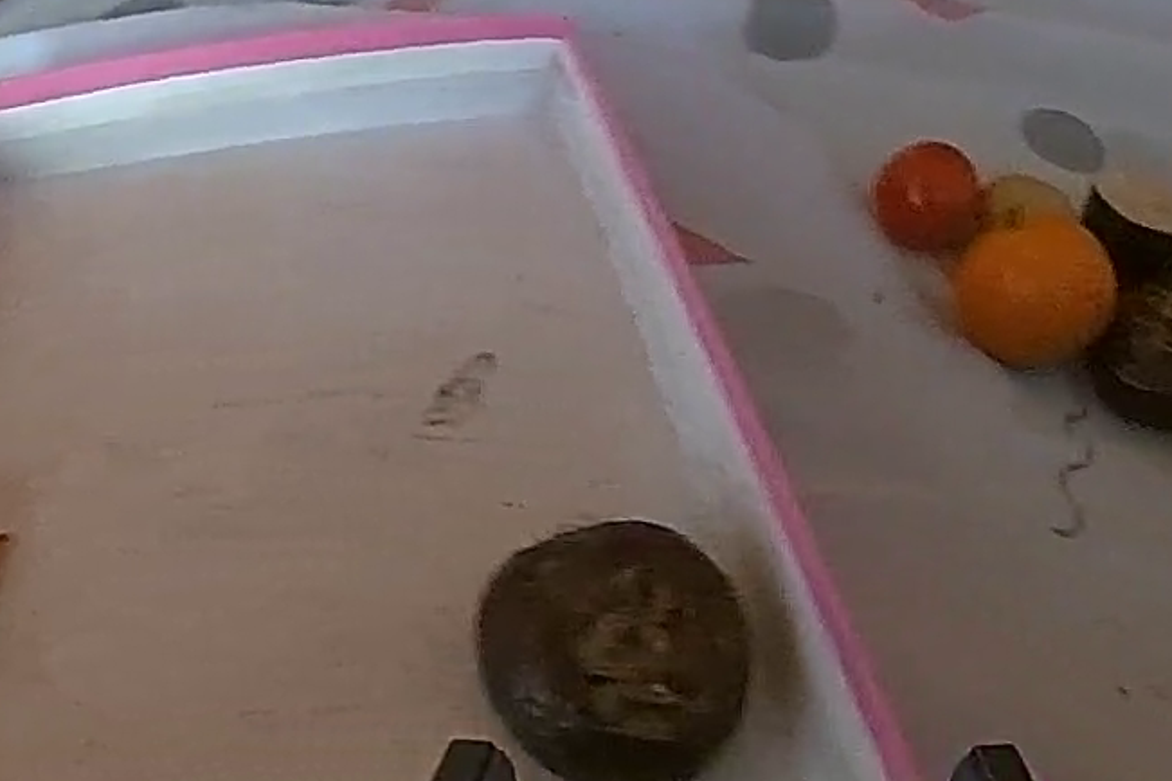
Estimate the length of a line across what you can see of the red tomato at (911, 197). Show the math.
True size ≈ 2.9 cm
Opposite edges: (872, 197), (982, 197)
Apparent size = 982 − 872 = 110 px
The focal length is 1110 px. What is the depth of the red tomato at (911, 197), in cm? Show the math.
Distance = focal length × true size ÷ apparent size = 1110 × 2.9 ÷ 110 = 29.3 cm
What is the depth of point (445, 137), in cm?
27.8
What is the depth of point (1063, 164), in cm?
33.5
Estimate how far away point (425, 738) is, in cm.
17.1
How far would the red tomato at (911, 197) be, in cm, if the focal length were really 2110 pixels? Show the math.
Distance = focal length × true size ÷ apparent size = 2110 × 2.9 ÷ 110 = 55.6 cm
